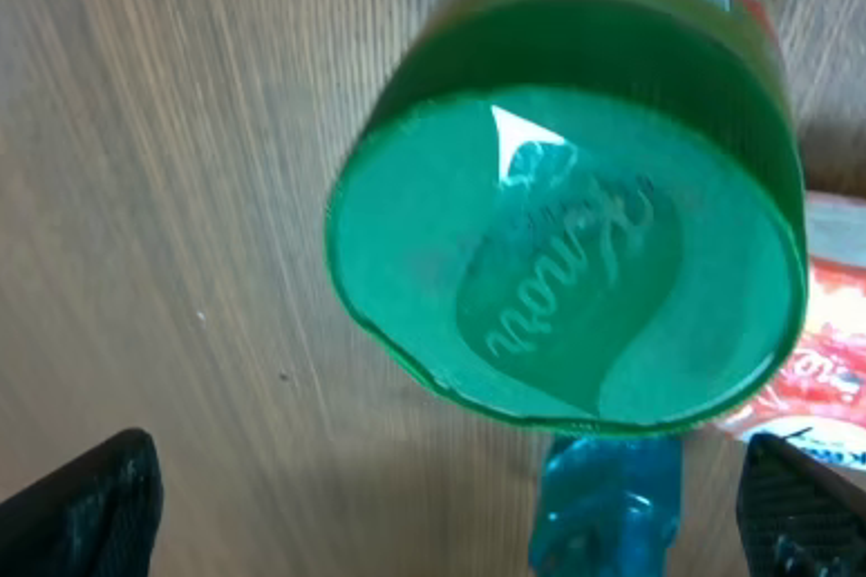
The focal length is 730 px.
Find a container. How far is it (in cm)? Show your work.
Location: (569, 206)
Endpoints: (350, 156), (797, 156)
Apparent span = 797 - 350 = 447 px
Physical span ≈ 5.6 cm
Depth = focal length · physical span / apparent span = 730 · 5.6 / 447 = 9.1 cm
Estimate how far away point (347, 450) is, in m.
0.318
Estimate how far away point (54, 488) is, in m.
0.073
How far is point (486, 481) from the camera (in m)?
0.302
